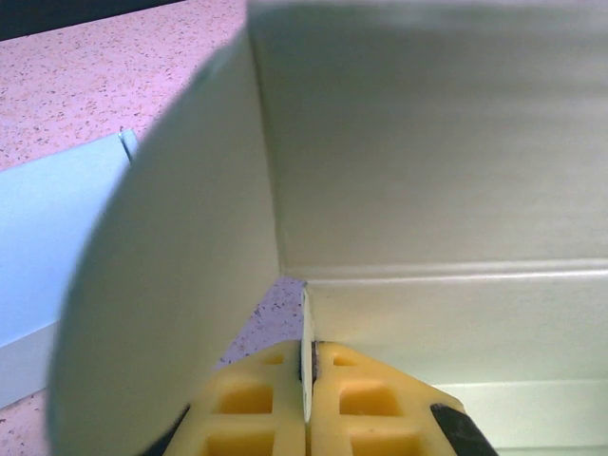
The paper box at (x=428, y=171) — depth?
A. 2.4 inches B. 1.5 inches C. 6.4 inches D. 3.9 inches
A. 2.4 inches
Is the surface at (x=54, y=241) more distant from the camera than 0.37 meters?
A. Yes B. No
B. No
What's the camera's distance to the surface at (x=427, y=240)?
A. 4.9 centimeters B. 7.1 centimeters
B. 7.1 centimeters
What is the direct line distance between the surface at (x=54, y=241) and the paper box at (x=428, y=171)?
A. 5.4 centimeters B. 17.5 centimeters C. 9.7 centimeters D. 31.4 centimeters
B. 17.5 centimeters
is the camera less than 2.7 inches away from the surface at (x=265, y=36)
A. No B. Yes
B. Yes
